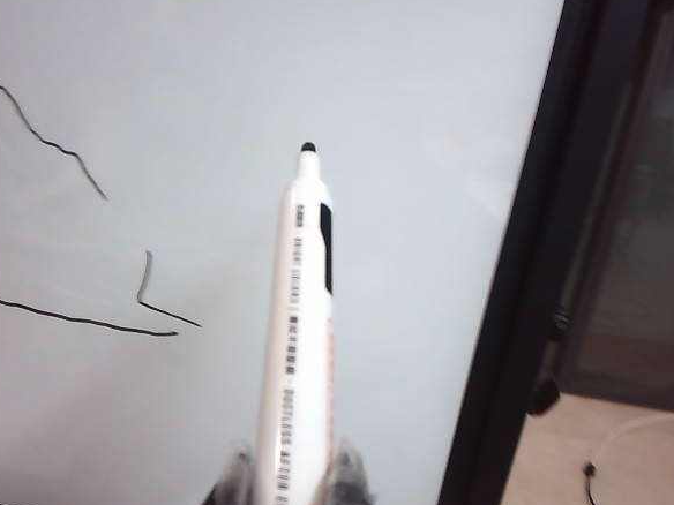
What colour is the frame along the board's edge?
Black
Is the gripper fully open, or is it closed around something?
It is closed around something.
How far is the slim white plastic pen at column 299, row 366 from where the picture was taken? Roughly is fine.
98 millimetres.
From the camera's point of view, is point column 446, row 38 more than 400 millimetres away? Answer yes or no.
No.
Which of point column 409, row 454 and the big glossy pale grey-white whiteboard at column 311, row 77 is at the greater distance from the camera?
Point column 409, row 454.
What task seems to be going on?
Drawing on a whiteboard
